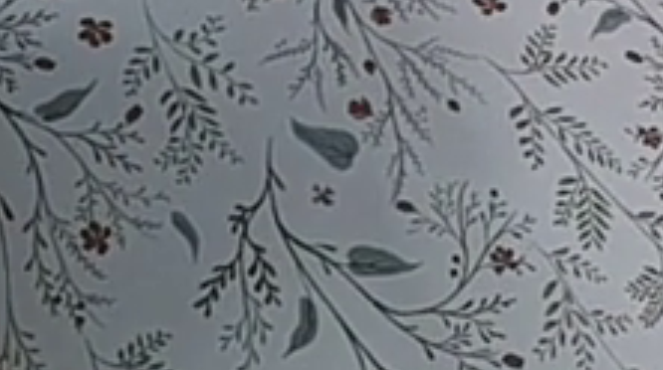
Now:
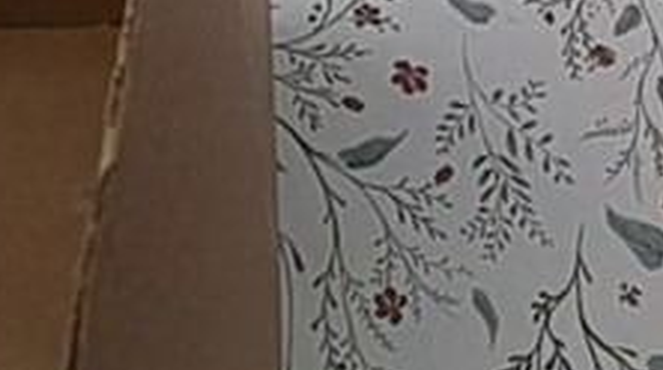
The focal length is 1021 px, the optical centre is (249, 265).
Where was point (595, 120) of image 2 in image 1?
[275, 44]
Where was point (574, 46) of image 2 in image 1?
out of view
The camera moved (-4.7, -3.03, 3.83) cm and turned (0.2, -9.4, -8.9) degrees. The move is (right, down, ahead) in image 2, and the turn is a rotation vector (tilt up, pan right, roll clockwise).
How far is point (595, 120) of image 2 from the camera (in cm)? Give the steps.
In image 1: (275, 44)
Lens distortion: too large to triangulate
Depth ≈ 43.1 cm
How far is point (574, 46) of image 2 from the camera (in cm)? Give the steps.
In image 1: out of view, so can't triangulate
Depth ≈ 44.4 cm
